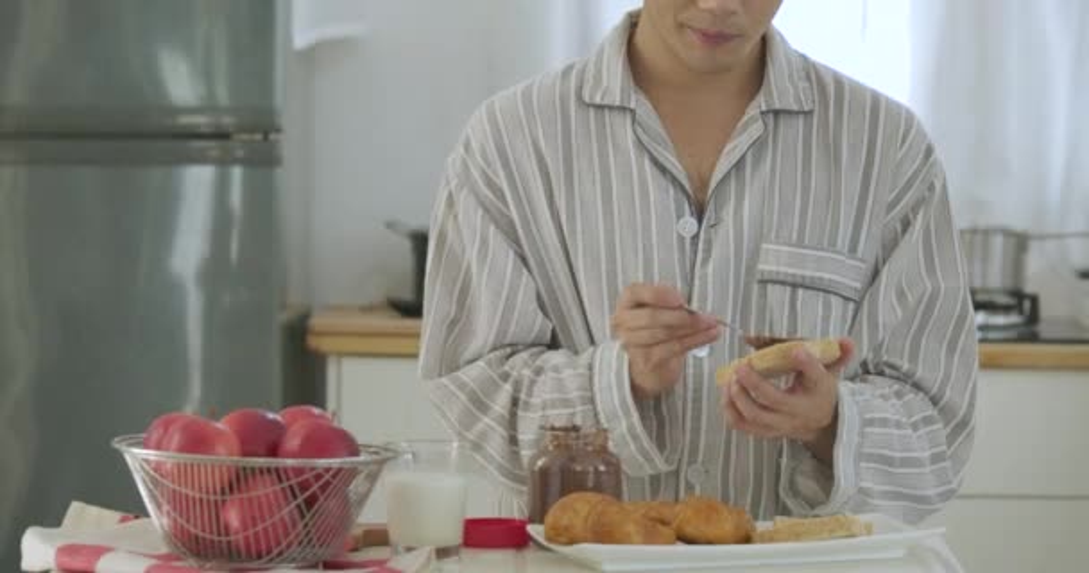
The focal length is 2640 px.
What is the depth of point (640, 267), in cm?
298.2
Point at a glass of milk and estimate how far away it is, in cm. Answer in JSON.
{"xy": [427, 496], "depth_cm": 244.4}
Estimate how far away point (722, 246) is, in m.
2.967
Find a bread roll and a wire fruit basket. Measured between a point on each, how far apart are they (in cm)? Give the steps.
Bread roll: at (781, 359), depth ≈ 259.4 cm
Wire fruit basket: at (253, 504), depth ≈ 234.0 cm
Offset across the image ≈ 50.7 cm
Depth offset = 259.4 − 234.0 = 25.4 cm
Total distance = √(offset across the image² + depth offset²) = √(50.7² + 25.4²) = 56.7 cm
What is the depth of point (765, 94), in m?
3.017
